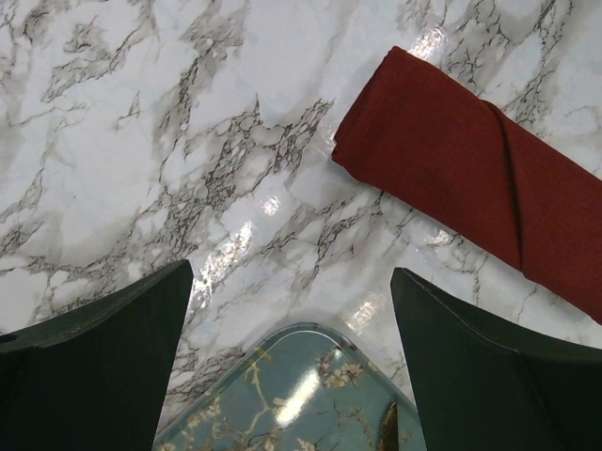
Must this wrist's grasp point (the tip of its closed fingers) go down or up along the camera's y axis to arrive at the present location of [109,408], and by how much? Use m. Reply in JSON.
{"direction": "down", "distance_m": 0.025}

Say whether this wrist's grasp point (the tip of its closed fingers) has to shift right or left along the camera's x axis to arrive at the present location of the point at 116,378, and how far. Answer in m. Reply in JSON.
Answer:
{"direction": "left", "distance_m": 0.041}

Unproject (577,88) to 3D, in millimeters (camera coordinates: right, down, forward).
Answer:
(210, -108, 279)

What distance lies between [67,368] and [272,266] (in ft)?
0.712

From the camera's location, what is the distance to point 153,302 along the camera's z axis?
0.377 ft

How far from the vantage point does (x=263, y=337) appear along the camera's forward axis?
0.967ft

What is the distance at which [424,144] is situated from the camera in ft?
0.836

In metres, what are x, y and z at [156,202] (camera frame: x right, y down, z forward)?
(-0.114, -0.021, 0.286)

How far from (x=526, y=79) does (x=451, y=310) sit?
0.263 m

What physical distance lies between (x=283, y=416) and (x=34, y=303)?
0.220m

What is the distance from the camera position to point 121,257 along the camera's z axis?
28.9 centimetres

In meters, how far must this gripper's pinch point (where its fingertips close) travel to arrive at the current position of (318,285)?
0.145

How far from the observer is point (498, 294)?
292mm

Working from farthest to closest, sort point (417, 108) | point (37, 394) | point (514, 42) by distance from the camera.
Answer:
point (514, 42) → point (417, 108) → point (37, 394)

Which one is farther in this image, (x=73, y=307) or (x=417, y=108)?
(x=73, y=307)

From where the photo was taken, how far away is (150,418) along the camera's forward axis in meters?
0.114

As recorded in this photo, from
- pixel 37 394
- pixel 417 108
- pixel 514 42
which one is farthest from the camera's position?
pixel 514 42

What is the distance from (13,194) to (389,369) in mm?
329

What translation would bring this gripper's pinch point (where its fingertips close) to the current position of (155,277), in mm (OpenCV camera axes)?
(-45, -2, -23)

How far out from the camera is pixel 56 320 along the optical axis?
0.088m

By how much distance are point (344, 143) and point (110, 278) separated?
21.0cm

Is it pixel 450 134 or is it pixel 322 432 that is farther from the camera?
pixel 322 432

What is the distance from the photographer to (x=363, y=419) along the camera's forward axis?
294 mm

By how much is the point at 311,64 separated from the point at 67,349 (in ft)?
0.847

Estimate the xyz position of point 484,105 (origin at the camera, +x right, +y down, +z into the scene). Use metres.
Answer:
(0.125, -0.086, 0.252)

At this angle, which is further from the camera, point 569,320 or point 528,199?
point 569,320

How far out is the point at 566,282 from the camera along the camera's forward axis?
0.860 feet
